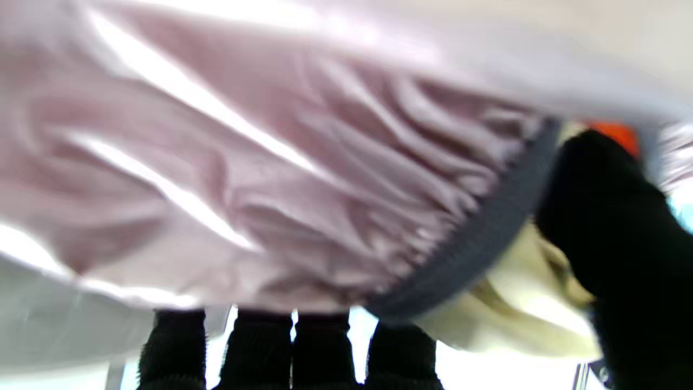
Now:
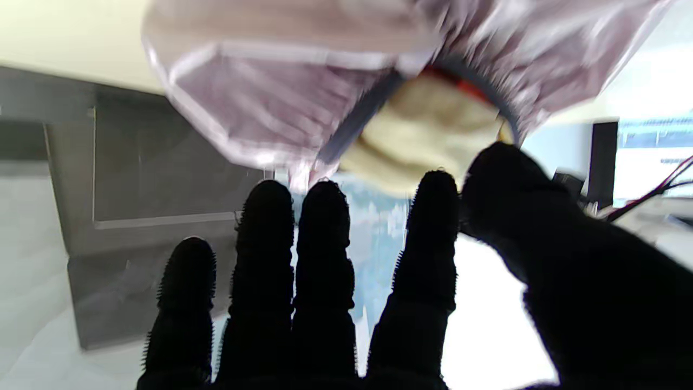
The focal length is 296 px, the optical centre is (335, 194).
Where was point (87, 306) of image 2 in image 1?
out of view
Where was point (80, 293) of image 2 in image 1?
out of view
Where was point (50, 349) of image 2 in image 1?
out of view
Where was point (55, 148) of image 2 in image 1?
out of view
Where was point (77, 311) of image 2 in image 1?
out of view
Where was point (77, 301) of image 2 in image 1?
out of view
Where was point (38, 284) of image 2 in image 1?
out of view
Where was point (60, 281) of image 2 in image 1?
out of view
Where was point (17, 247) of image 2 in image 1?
out of view
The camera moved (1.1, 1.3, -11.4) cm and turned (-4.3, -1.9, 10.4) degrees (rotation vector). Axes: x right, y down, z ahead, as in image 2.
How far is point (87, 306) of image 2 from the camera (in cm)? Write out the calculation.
Match in image 1: out of view, so can't triangulate
Depth ~ 45.7 cm
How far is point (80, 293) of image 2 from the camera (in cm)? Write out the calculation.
Match in image 1: out of view, so can't triangulate
Depth ~ 45.1 cm
